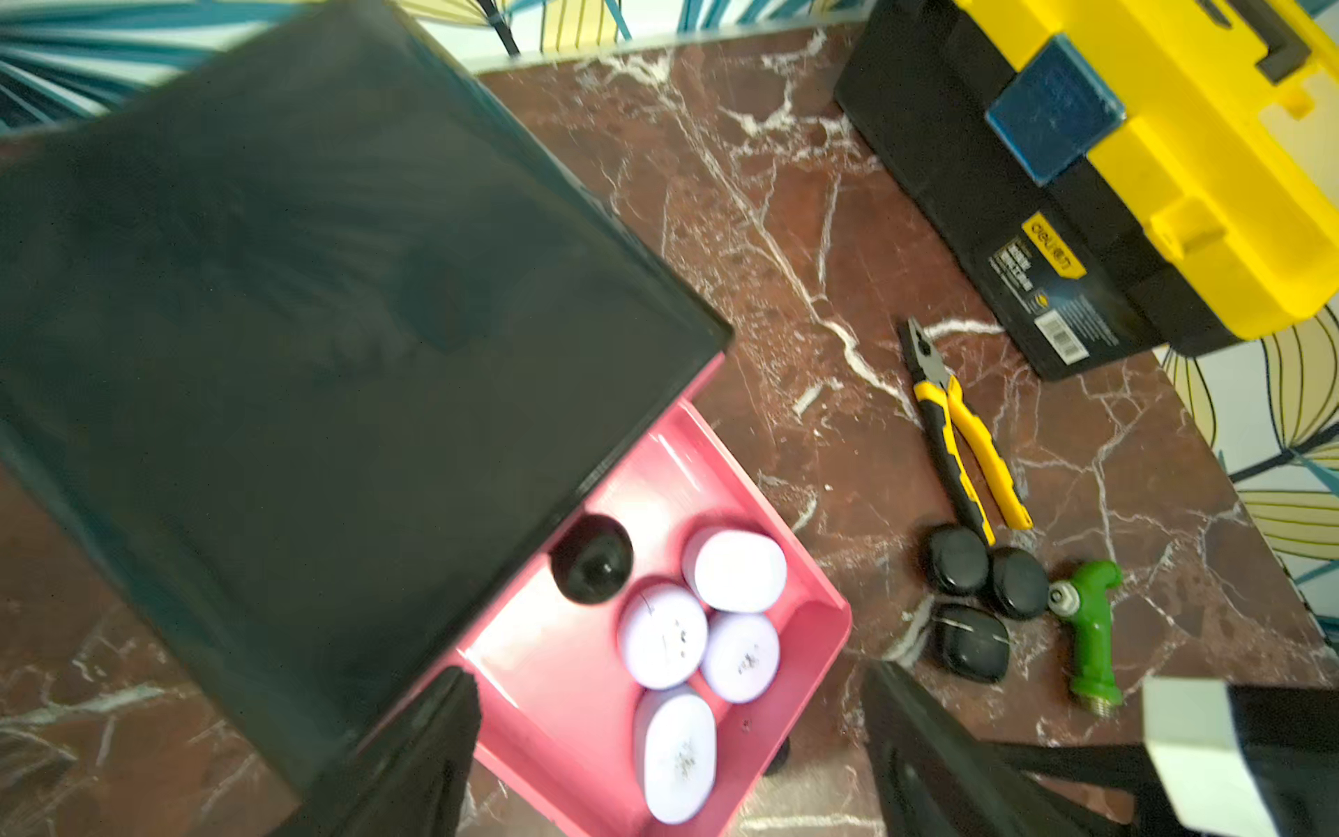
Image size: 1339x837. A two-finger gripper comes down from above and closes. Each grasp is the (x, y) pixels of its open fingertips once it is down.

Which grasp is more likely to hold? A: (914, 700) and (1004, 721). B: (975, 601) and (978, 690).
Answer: B

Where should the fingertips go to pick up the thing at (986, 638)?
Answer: [[905, 637], [1015, 641]]

